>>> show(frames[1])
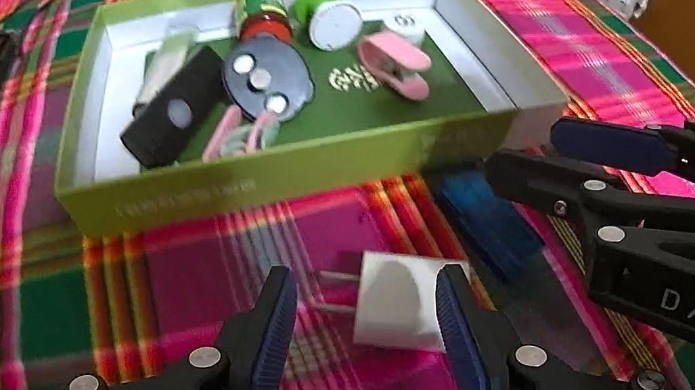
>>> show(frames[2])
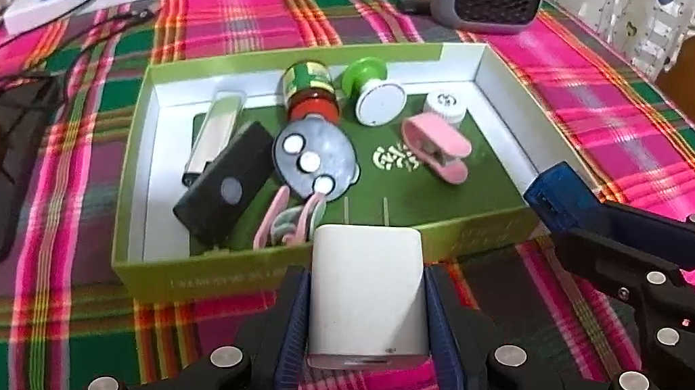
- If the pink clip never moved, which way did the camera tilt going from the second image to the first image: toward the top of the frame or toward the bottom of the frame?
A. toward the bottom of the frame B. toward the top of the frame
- A
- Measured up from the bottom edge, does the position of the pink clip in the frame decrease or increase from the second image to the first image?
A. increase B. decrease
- A
